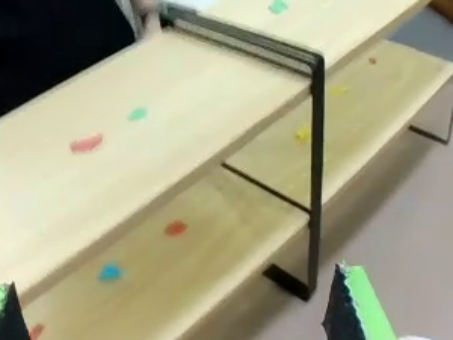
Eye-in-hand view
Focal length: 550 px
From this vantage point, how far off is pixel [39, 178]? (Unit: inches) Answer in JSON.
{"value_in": 16.3}
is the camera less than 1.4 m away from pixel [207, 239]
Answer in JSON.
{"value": true}
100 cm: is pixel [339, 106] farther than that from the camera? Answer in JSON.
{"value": false}
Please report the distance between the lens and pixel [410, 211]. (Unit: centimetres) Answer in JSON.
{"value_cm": 81.1}
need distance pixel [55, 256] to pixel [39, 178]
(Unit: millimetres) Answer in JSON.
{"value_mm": 86}
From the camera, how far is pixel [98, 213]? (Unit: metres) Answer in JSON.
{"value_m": 0.379}
